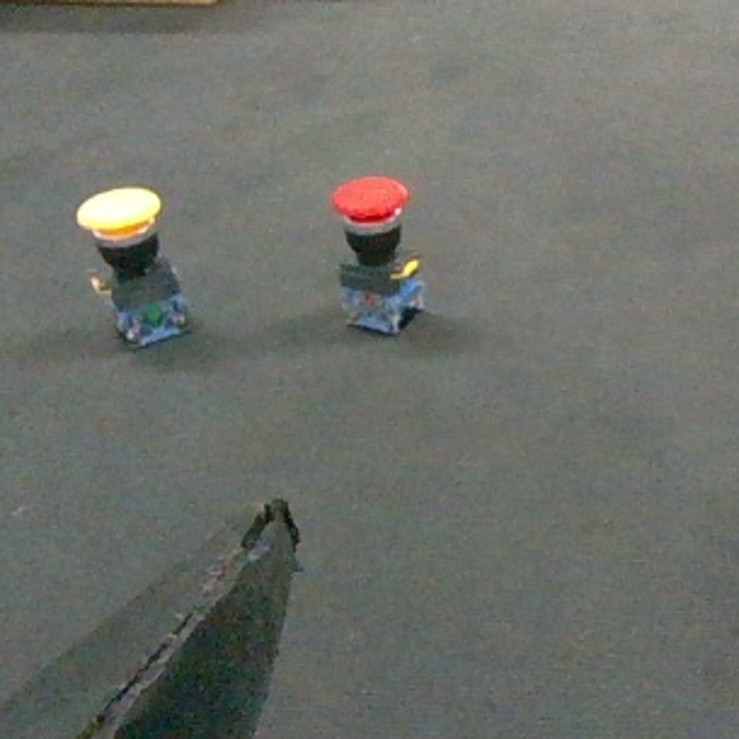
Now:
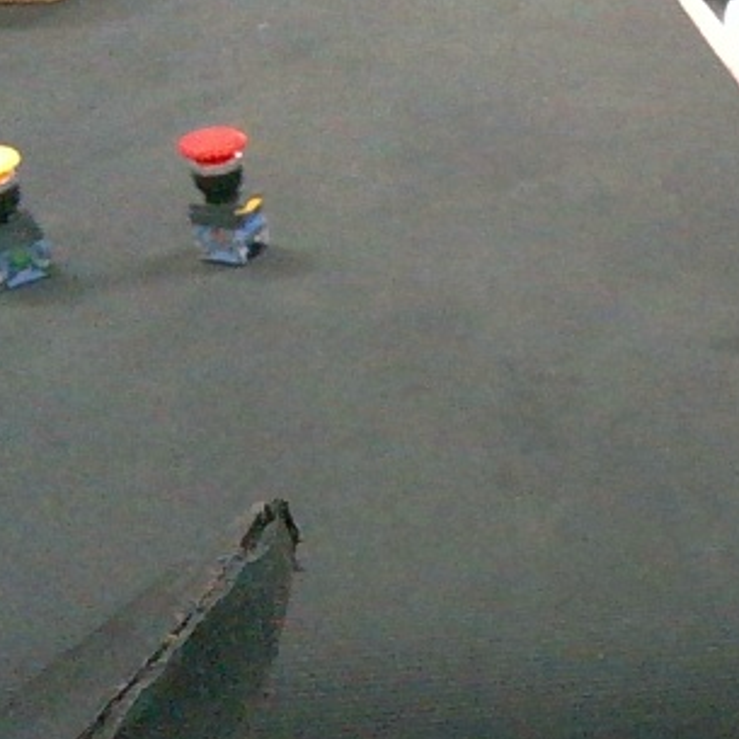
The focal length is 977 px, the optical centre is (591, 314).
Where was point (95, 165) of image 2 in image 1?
[240, 196]
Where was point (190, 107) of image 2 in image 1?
[341, 131]
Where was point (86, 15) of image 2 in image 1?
[241, 20]
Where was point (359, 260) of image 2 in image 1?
[526, 336]
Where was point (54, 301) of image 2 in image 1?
[188, 366]
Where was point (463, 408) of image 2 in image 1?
[657, 557]
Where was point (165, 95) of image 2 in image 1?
[316, 115]
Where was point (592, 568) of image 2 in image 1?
out of view
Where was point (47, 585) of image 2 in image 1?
out of view
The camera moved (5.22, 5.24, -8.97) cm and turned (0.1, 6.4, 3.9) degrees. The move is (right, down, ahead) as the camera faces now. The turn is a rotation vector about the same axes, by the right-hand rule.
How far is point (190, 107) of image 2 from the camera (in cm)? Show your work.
Same point in image 1: (341, 131)
Lens distortion: small
Corrected for the turn = (341, 131) rotated by (-0.1, -6.4, -3.9) degrees = (208, 148)
Disparity in y = 148 - 107 = 41 px
Pixels from centre = 148 - 314 = -166 px
Depth = (focal length * move down - pixels from centre * move ahead) / disparity = (977 * 5.24 - (-166) * (-8.97)) / 41 = (5119.48 - 1489.02) / 41 = 3630.46 / 41 = 88.5 cm
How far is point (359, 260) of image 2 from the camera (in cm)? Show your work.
Same point in image 1: (526, 336)
Lens distortion: small
Corrected for the turn = (526, 336) rotated by (-0.1, -6.4, -3.9) degrees = (417, 346)
Disparity in y = 346 - 260 = 86 px
Pixels from centre = 346 - 314 = 32 px
Depth = (focal length * move down - pixels from centre * move ahead) / disparity = (977 * 5.24 - 32 * (-8.97)) / 86 = (5119.48 - (-287.04)) / 86 = 5406.52 / 86 = 62.9 cm
